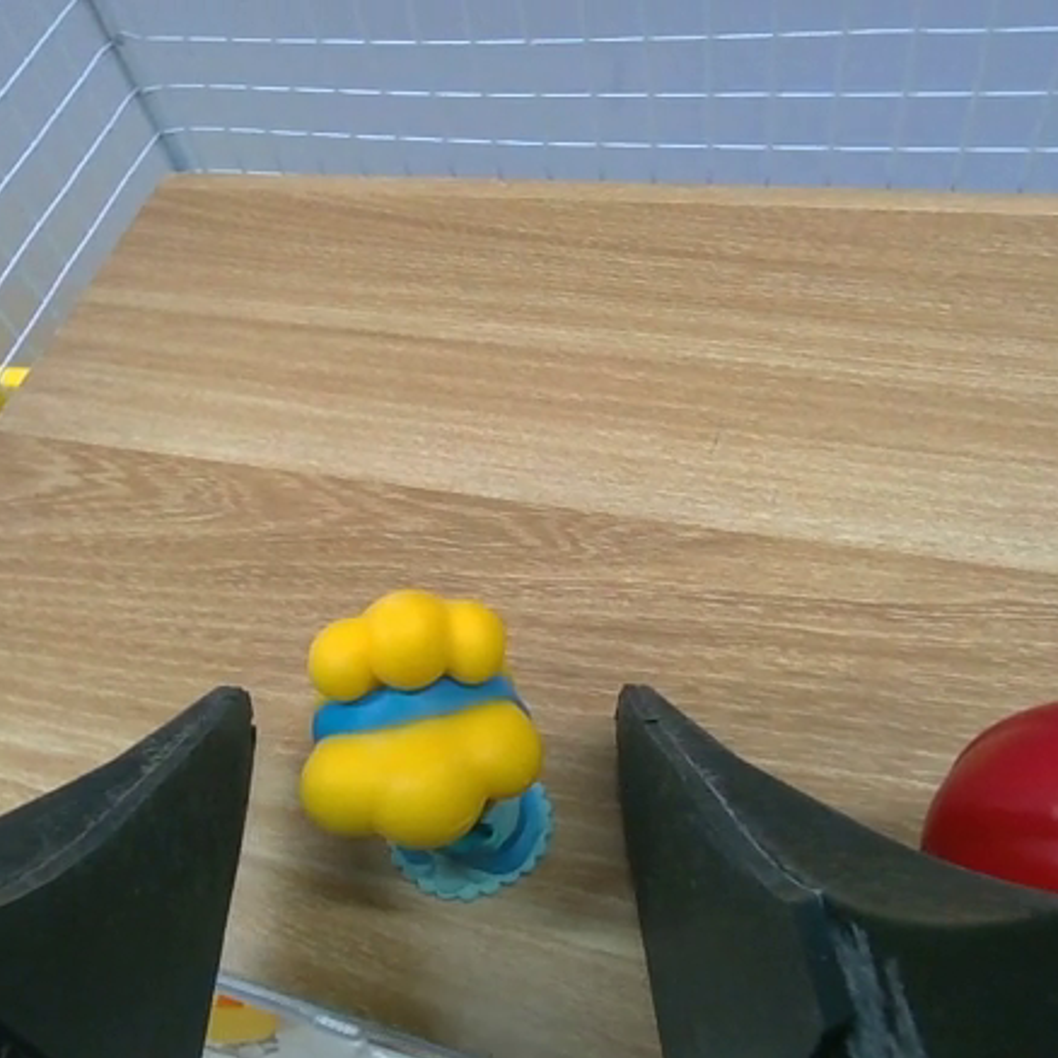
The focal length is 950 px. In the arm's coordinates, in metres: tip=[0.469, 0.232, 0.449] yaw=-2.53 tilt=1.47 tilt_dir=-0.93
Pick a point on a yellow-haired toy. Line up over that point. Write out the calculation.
Yellow-haired toy: pixel (428, 750)
Spot straight below the gripper: (449, 741)
Gap right in the image ≈ 0.009 m, after correcting for the viewing angle (in raw pixels, the point is left of the landing spot)
Gap up in the image ≈ -0.022 m
Image right, in the arm's axes = (cos(yaw), sin(yaw)) = (cos(-2.53), sin(-2.53)) = (-0.819, -0.574)
Image up, in the arm's axes = (-sin(yaw), cos(yaw)) = (0.574, -0.819)
Move = gap right × image right + gap up × image up = 0.009 × (-0.819, -0.574) + (-0.022) × (0.574, -0.819) = (-0.020, 0.013) m
New position = tip + move = (0.469, 0.232) + (-0.020, 0.013) = (0.449, 0.245) m
Distance to move = √((-0.020)² + 0.013²) = 0.024 m
Lined up already (within 0.02 m)? 0.024 ≥ 0.02, so no
